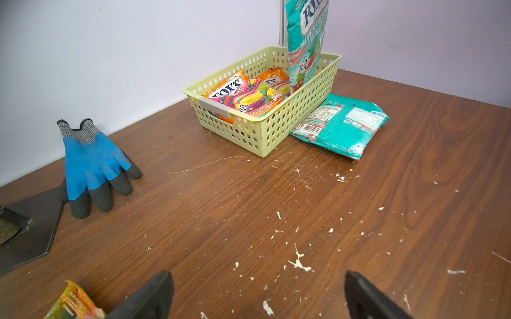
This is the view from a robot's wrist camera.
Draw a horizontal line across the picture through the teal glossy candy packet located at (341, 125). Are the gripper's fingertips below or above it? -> Below
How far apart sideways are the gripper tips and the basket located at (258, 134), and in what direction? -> 0.004 m right
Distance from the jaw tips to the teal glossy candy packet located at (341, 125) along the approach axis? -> 0.273 m
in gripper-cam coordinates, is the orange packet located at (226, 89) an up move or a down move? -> Up
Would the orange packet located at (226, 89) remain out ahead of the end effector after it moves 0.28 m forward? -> Yes
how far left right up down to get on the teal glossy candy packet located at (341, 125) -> 0.160 m right; 0.012 m up
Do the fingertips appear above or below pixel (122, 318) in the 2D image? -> Above
